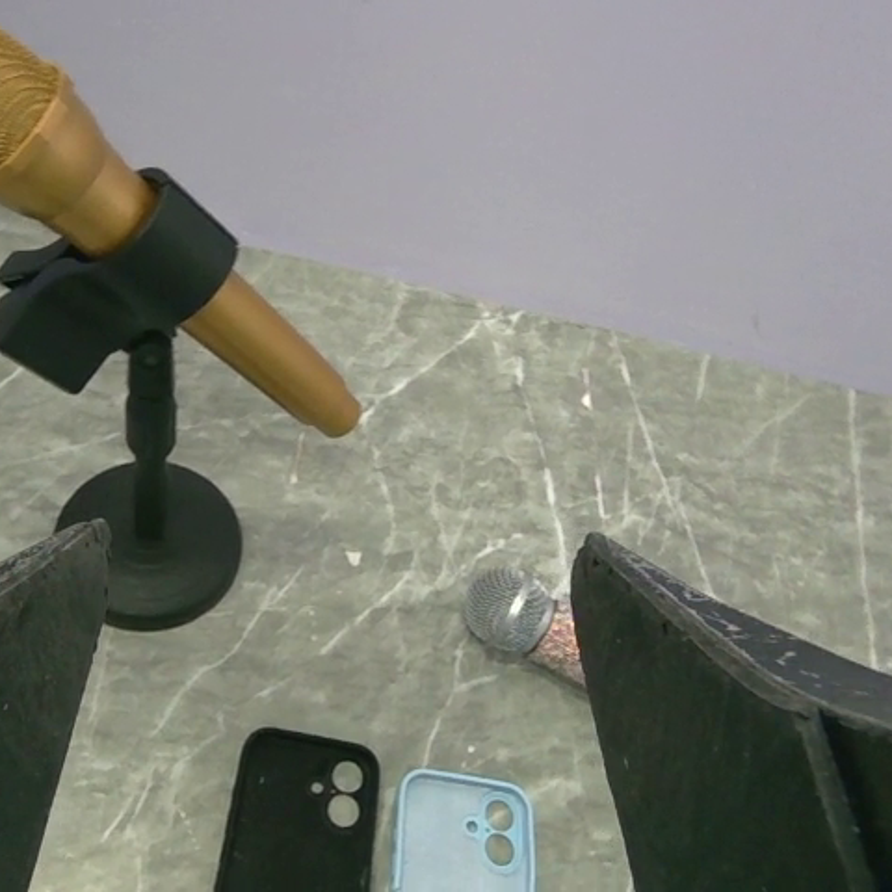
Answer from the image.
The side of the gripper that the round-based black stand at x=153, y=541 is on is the left.
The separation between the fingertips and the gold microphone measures 18 cm.
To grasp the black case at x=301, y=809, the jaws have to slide left.
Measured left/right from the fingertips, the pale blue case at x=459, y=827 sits 5 cm to the right.
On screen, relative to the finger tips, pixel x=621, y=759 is lower.
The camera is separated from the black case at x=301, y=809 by 42 cm.
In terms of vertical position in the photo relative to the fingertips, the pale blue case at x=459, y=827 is further down.
